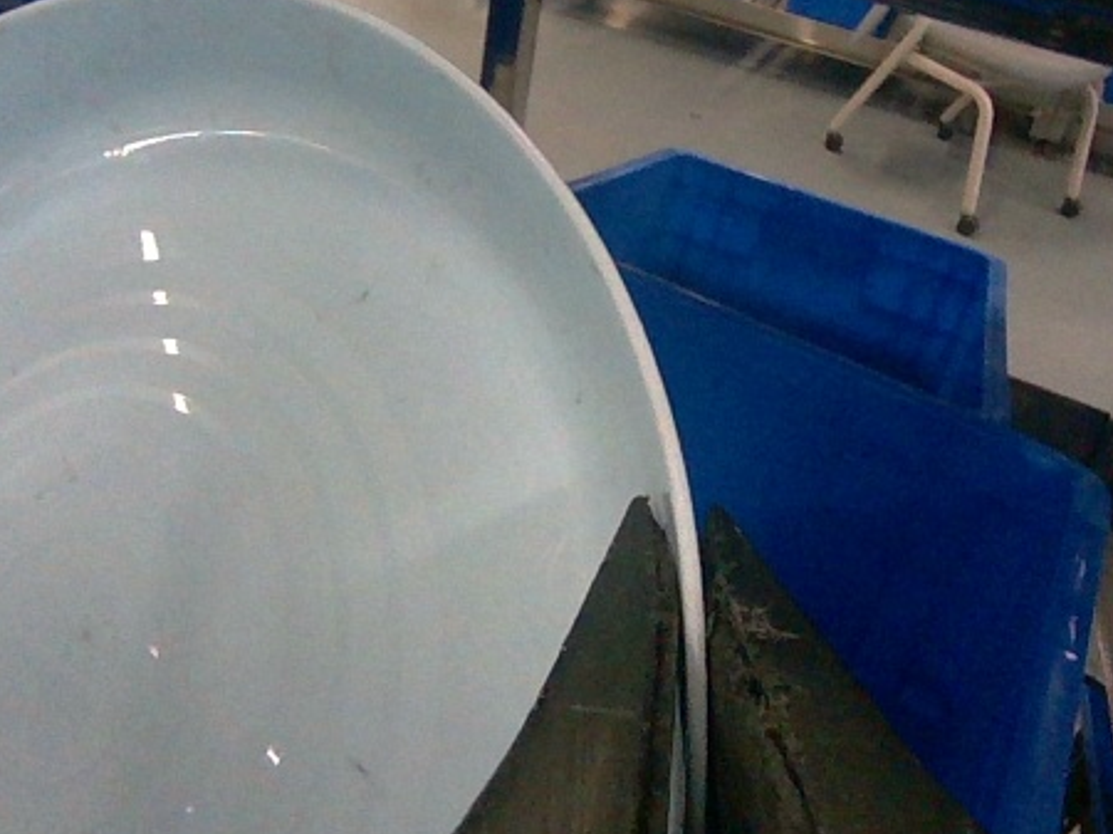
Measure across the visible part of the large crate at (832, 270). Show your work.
Real size ≈ 32.1 cm
Edge pixels: (598, 173), (1005, 343)
Size in pixels = √((1005 - 598)² + (343 - 173)²) = 441 px
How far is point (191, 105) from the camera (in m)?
0.143
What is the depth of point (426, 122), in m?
0.121
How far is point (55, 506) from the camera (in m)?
0.138
